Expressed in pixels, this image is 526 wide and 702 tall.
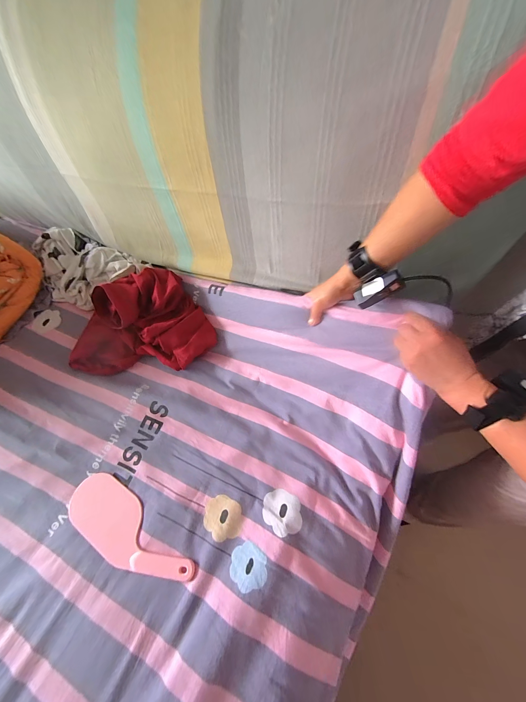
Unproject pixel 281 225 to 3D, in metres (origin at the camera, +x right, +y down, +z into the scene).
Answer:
(0.034, -0.227, 0.453)

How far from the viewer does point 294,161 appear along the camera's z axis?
1.213 feet

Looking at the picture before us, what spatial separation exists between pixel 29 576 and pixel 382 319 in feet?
2.503

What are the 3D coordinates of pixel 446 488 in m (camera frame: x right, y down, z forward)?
(0.464, 0.347, 0.631)

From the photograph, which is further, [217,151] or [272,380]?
[272,380]

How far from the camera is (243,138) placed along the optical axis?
374 mm

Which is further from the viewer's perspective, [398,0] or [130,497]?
[130,497]

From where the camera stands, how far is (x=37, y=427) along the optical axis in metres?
0.562

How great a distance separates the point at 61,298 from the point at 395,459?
945 mm

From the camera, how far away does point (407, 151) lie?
329mm

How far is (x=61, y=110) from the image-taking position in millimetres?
461

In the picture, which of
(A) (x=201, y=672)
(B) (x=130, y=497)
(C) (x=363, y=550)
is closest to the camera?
(A) (x=201, y=672)

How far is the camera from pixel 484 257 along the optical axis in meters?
0.438

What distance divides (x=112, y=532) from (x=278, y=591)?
1.015ft

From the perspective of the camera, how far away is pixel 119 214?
60.5 centimetres

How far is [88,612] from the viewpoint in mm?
407

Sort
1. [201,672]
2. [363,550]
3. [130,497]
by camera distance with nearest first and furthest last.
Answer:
[201,672] < [363,550] < [130,497]

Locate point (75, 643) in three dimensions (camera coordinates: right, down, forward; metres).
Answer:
(-0.291, 0.452, 0.386)

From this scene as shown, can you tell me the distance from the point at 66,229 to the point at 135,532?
0.834 metres

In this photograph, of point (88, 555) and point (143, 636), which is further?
point (88, 555)

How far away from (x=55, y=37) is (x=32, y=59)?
5.8 cm

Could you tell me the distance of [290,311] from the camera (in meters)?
0.515

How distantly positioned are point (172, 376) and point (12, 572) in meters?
0.429
